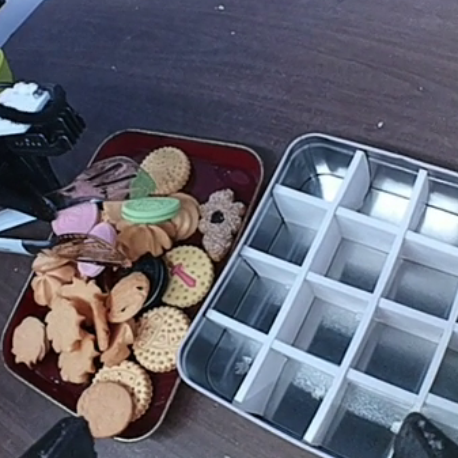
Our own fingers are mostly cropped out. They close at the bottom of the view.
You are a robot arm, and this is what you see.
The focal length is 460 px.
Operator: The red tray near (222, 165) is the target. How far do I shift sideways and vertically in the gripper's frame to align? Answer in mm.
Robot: left 12, then down 42
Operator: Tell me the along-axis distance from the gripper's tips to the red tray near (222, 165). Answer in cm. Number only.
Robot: 29.6
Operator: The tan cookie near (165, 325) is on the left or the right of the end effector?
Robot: left
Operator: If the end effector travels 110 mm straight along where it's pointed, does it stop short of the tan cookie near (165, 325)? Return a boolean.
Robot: true
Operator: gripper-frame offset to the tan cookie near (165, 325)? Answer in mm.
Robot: left 51, then down 122, then forward 189
